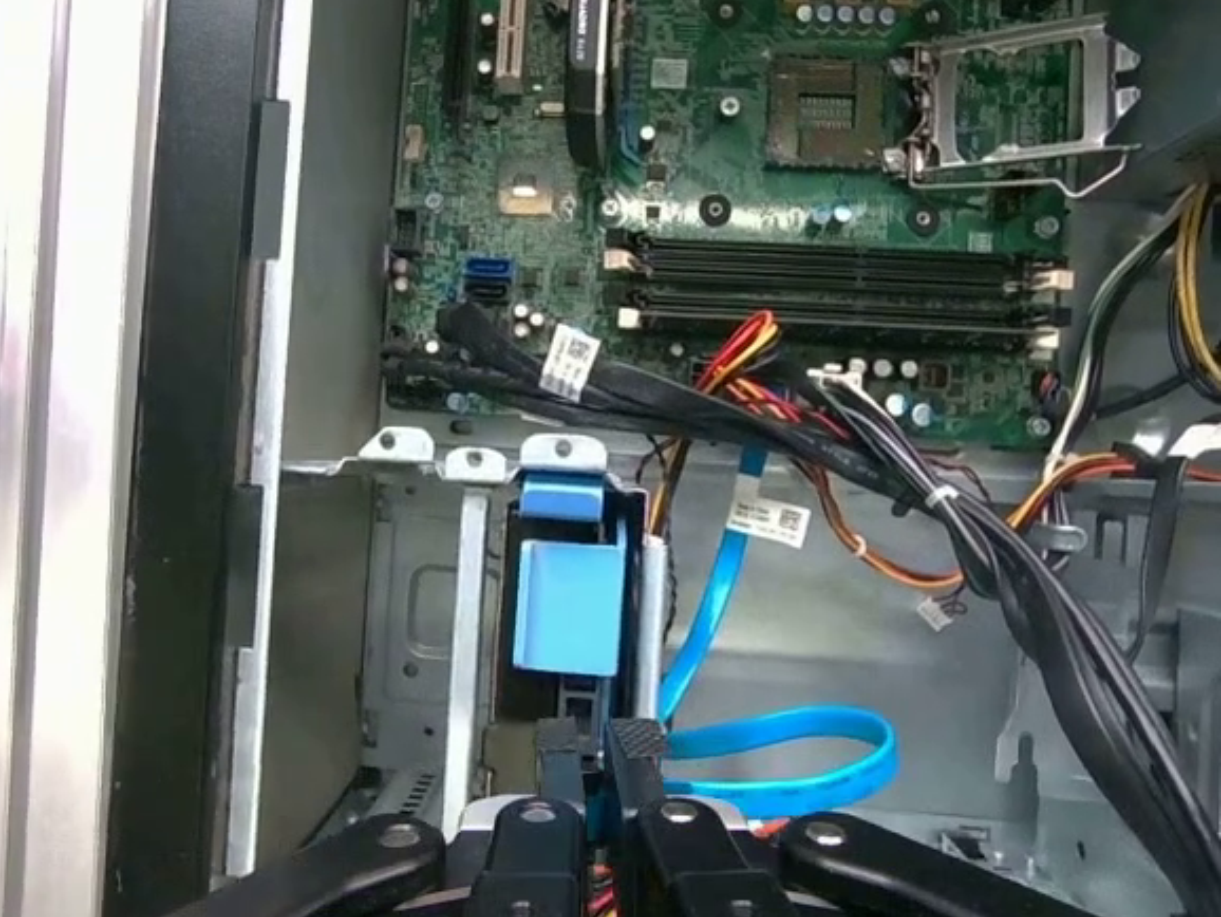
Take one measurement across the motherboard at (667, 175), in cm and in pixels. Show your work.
True size ≈ 23.4 cm
Endpoints: (399, 169), (1056, 184)
Size in the image = √((1056 − 399)² + (184 − 169)²) = 657 px
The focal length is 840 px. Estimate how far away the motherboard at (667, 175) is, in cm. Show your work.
Distance = focal length × true size / size in the image = 840 × 23.4 / 657 = 29.9 cm
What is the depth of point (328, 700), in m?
0.277
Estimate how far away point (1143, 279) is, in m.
0.300
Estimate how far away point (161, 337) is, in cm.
16.0
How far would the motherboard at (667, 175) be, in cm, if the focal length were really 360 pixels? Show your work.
Distance = focal length × true size / size in the image = 360 × 23.4 / 657 = 12.8 cm
